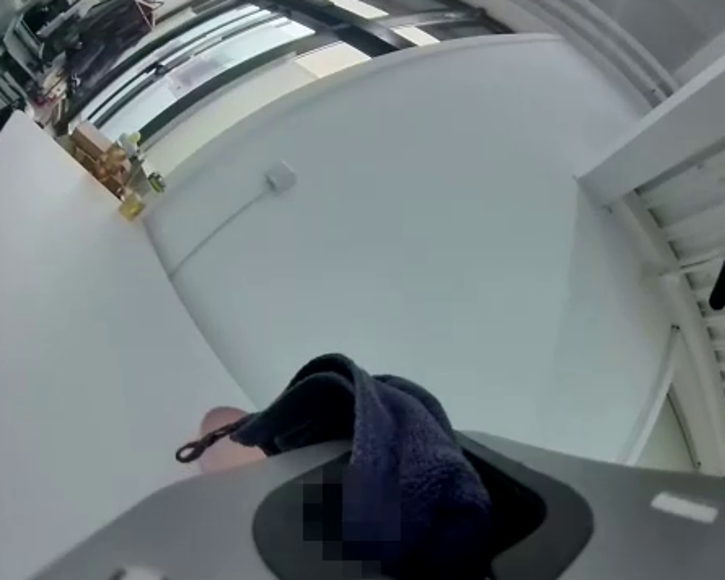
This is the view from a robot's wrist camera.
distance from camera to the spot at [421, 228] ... 32.8 inches.
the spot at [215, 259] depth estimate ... 31.9 inches.
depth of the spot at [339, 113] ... 37.8 inches.
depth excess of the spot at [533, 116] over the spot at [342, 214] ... 5.9 inches.
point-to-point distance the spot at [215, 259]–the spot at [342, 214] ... 17.9 inches.
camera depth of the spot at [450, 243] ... 32.2 inches.
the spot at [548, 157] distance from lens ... 36.5 inches.
